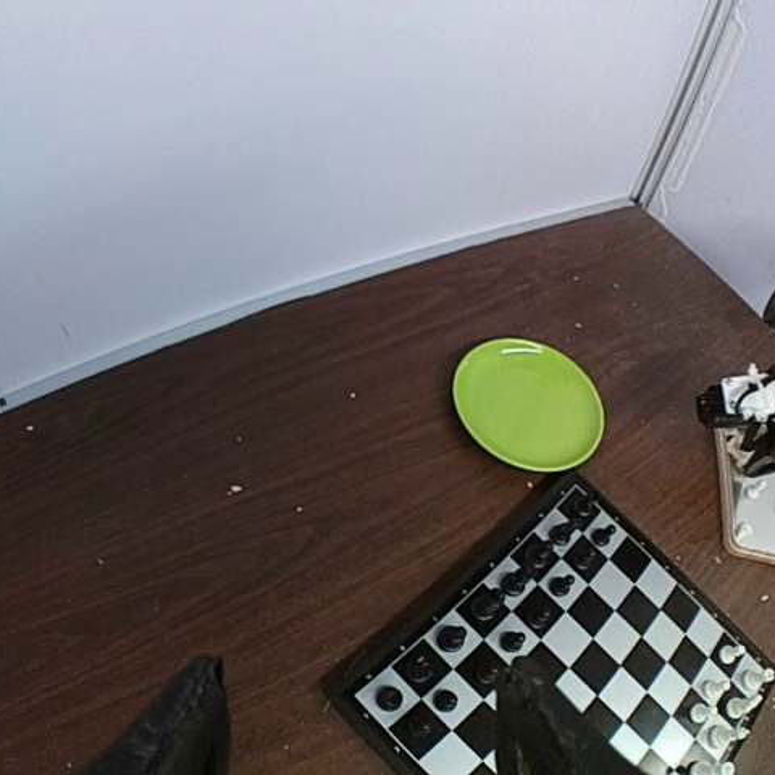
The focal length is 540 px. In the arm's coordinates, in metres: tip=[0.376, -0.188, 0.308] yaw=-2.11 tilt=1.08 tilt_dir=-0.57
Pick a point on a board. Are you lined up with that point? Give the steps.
Board: at (630, 641)
Going straight down, the gripper lands at: (333, 741)
Offset right in the image ≈ 0.229 m
Offset up in the image ≈ 0.062 m
Image right, in the arm's axes = (cos(yaw), sin(yaw)) = (cos(-2.11), sin(-2.11)) = (-0.513, -0.858)
Image up, in the arm's axes = (-sin(yaw), cos(yaw)) = (0.858, -0.513)
Move = offset right × image right + offset up × image up = 0.229 × (-0.513, -0.858) + 0.062 × (0.858, -0.513) = (-0.064, -0.228) m
New position = tip + move = (0.376, -0.188) + (-0.064, -0.228) = (0.312, -0.416) m
Length of the move = √((-0.064)² + (-0.228)²) = 0.237 m
Lined up (within 0.02 m)? 0.237 ≥ 0.02, so no
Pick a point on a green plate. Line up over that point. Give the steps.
Green plate: at (527, 402)
Going straight down, the gripper lands at: (333, 741)
Offset right in the image ≈ 0.174 m
Offset up in the image ≈ 0.295 m
Image right, in the arm's axes = (cos(yaw), sin(yaw)) = (cos(-2.11), sin(-2.11)) = (-0.513, -0.858)
Image up, in the arm's axes = (-sin(yaw), cos(yaw)) = (0.858, -0.513)
Move = offset right × image right + offset up × image up = 0.174 × (-0.513, -0.858) + 0.295 × (0.858, -0.513) = (0.164, -0.301) m
New position = tip + move = (0.376, -0.188) + (0.164, -0.301) = (0.540, -0.489) m
Length of the move = √(0.164² + (-0.301)²) = 0.343 m
Lined up before moving (within 0.02 m)? 0.343 ≥ 0.02, so no
